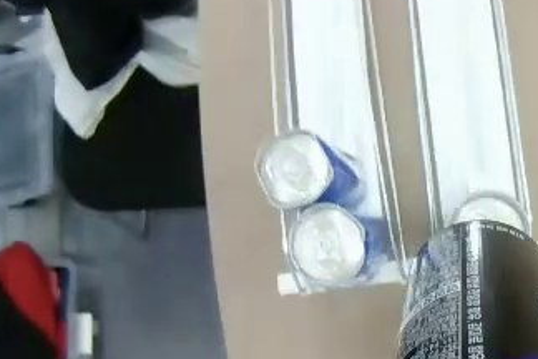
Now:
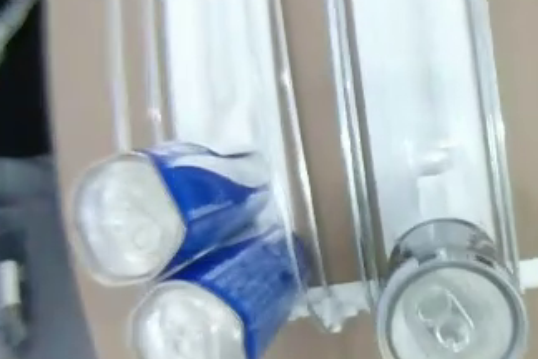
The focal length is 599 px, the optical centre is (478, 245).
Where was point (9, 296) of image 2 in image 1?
[83, 345]
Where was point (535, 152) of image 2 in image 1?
out of view
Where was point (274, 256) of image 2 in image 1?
[373, 219]
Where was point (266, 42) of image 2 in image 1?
[365, 93]
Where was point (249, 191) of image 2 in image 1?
[357, 181]
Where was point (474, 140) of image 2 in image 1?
[503, 158]
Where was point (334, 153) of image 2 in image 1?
[410, 167]
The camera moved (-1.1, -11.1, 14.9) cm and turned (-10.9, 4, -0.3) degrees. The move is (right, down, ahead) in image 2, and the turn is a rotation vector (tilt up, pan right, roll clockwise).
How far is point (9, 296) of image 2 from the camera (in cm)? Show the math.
In image 1: (83, 345)
Lens distortion: too large to triangulate
Estimated depth ≈ 108.7 cm
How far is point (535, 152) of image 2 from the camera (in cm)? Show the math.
In image 1: out of view, so can't triangulate
Estimated depth ≈ 35.2 cm
